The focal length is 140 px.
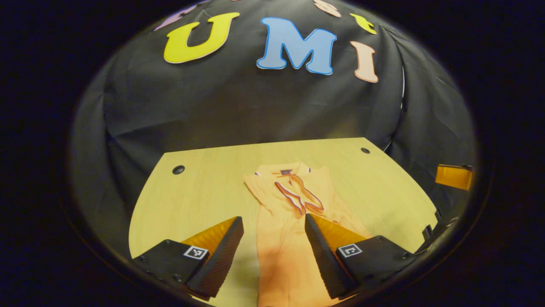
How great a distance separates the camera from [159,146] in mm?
512

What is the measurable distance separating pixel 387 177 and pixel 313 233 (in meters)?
0.567

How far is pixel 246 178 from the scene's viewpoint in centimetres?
43.3

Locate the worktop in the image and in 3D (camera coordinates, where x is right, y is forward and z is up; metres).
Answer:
(187, 200), at (-0.267, 0.348, -0.161)

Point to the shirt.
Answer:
(281, 230)

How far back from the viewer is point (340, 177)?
45.4cm

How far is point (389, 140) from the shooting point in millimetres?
831

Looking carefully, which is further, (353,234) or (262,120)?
(262,120)

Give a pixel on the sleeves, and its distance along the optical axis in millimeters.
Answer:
(300, 198), 338 millimeters

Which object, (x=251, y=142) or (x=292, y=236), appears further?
(x=251, y=142)

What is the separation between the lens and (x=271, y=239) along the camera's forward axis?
0.257 meters

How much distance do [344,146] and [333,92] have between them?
333mm

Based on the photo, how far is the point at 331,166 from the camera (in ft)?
1.685

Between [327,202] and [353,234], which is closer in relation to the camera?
[353,234]

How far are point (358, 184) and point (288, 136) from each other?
16.91 inches

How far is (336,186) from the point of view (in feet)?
1.357

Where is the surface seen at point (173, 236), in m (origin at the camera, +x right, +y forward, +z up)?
(-0.259, 0.221, -0.242)

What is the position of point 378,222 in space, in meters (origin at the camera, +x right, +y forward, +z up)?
(0.311, 0.261, -0.225)

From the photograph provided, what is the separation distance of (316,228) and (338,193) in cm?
33.3

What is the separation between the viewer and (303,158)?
0.568m
